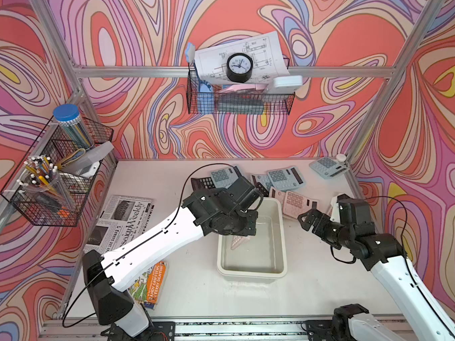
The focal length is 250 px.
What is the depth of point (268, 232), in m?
0.96
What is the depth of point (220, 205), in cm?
48.9
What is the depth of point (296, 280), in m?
0.86
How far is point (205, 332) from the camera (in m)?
0.77
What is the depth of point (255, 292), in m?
0.84
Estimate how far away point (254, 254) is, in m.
0.91
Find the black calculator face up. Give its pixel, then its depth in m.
(201, 184), 1.099 m
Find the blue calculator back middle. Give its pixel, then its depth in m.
(287, 179), 1.110 m
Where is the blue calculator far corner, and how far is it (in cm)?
(327, 167), 116.7 cm
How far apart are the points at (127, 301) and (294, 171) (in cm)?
90.8
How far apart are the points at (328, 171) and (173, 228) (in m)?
0.93
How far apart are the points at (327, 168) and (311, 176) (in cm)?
8.6
